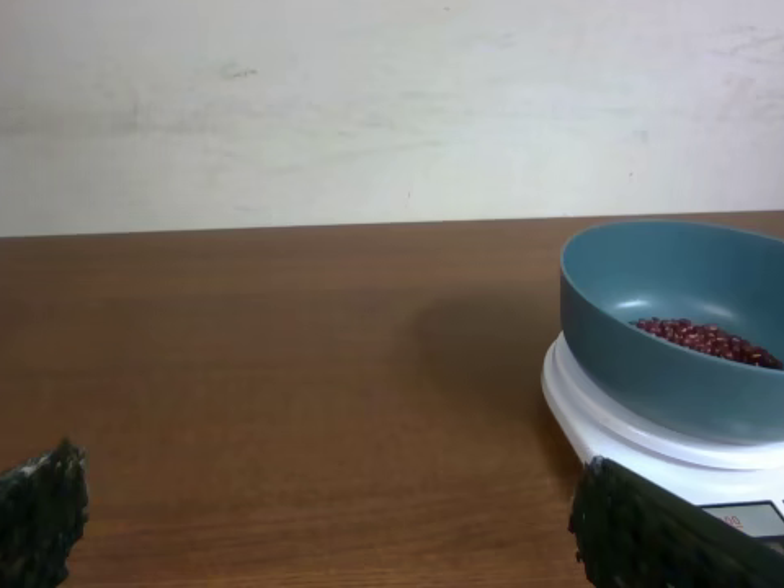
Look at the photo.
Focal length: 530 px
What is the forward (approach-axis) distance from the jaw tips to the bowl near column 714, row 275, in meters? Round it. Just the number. 0.26
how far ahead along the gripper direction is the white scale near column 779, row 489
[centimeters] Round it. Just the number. 13
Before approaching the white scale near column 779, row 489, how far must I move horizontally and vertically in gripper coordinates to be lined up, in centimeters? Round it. right: 23, down: 14
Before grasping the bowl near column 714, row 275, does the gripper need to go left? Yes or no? No
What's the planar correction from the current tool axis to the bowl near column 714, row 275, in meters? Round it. right: 0.25, down: 0.07
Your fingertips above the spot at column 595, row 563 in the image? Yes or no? Yes
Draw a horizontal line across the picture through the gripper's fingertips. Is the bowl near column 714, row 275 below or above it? Above
